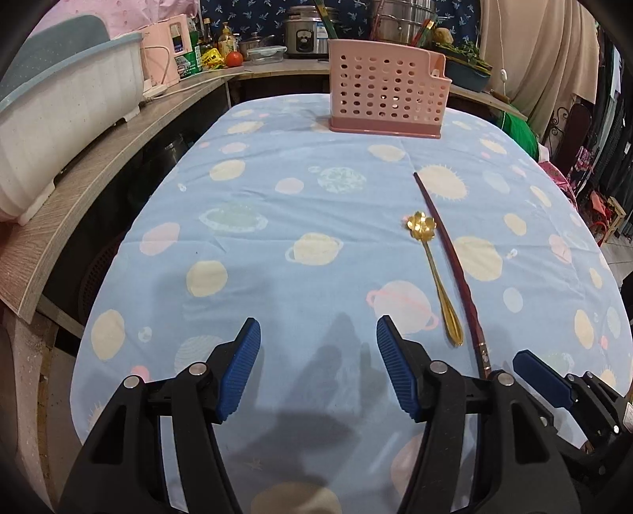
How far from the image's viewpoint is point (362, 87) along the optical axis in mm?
275

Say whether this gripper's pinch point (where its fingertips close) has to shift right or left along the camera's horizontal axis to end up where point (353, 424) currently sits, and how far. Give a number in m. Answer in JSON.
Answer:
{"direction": "right", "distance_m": 0.021}

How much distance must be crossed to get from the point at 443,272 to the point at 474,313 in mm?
43

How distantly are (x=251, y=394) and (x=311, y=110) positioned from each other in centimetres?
45.3

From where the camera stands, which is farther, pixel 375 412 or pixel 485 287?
pixel 485 287

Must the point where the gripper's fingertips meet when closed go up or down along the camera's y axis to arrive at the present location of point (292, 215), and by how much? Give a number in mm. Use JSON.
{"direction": "up", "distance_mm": 71}

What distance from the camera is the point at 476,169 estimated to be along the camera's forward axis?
27.2 cm

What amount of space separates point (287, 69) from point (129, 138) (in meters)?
0.565

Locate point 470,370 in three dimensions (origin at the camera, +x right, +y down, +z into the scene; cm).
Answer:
(10.3, 7.7, 12.7)

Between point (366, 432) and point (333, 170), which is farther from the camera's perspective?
point (333, 170)

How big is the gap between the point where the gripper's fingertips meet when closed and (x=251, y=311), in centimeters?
5.4

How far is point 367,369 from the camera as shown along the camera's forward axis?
135mm

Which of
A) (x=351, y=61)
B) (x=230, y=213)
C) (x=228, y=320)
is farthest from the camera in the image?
(x=351, y=61)

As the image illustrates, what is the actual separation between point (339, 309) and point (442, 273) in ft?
0.292

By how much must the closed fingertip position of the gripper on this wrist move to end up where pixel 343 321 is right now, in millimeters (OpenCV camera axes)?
(17, 8, 25)

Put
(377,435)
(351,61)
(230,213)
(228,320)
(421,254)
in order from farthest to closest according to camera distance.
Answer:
(351,61)
(230,213)
(421,254)
(228,320)
(377,435)

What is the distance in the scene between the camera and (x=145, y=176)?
0.494 m

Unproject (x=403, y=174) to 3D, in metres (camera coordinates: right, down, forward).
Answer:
(0.099, -0.094, 0.257)

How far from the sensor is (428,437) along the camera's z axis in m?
0.048

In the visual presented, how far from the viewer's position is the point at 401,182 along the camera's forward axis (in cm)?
24.7

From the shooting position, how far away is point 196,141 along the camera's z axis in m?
0.593

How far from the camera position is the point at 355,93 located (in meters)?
0.288

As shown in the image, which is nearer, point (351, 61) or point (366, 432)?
point (366, 432)

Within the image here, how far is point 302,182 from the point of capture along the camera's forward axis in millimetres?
247

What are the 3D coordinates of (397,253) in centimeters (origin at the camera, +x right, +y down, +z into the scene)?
(6.4, -0.3, 18.9)

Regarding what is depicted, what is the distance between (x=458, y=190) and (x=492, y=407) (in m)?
0.248
